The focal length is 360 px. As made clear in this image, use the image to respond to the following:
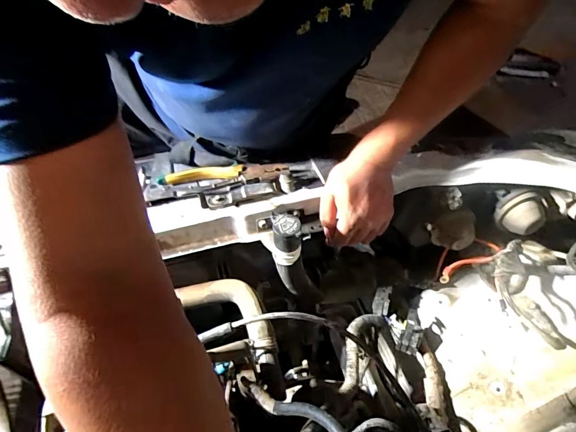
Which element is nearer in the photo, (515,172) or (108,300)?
(108,300)

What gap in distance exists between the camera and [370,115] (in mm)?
2279

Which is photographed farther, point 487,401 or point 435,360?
point 435,360

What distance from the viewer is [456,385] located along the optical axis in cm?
56.5

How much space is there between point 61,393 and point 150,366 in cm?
5.2

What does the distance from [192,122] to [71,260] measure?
29.1 cm

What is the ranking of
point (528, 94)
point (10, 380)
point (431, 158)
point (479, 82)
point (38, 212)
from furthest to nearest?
point (528, 94), point (10, 380), point (431, 158), point (479, 82), point (38, 212)

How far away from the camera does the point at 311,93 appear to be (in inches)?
15.52

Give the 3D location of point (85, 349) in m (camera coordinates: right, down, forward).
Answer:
(-0.125, 0.083, 0.220)

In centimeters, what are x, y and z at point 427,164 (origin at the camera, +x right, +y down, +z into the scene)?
(22.0, -8.1, 56.3)

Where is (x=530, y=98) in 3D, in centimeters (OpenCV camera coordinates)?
(156.1, -75.5, 228.7)

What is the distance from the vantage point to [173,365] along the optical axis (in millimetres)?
257

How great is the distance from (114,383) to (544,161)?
567mm

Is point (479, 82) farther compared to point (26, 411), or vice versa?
point (26, 411)

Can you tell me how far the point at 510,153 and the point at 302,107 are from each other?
0.331 meters

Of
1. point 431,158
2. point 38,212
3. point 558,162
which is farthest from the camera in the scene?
point 431,158

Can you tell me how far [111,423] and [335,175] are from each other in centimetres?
39.2

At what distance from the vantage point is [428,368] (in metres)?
0.581

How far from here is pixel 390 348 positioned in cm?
70.0

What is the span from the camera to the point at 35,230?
0.716 feet

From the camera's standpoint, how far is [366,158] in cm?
49.2

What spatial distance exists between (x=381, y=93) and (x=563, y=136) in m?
2.062

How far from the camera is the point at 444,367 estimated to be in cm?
58.2
